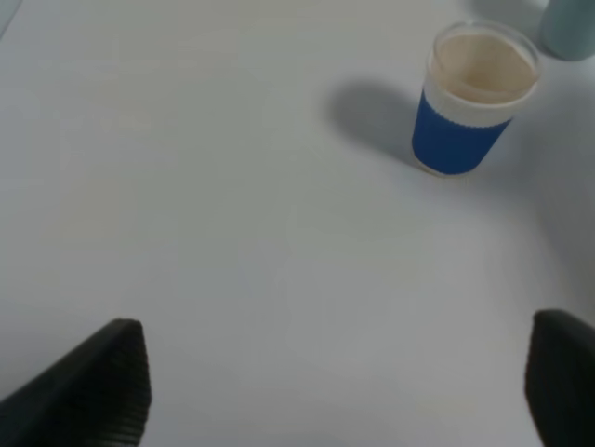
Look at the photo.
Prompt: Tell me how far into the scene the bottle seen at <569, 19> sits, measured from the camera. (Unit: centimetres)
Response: 47.5 centimetres.

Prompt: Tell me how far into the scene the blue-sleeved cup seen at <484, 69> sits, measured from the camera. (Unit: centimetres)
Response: 38.0 centimetres.

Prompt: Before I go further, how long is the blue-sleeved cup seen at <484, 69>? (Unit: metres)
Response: 0.104 metres.

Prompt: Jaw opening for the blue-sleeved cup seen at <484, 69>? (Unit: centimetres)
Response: 6.1 centimetres.

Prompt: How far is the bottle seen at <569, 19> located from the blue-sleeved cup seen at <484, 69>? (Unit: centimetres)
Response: 15.4 centimetres.

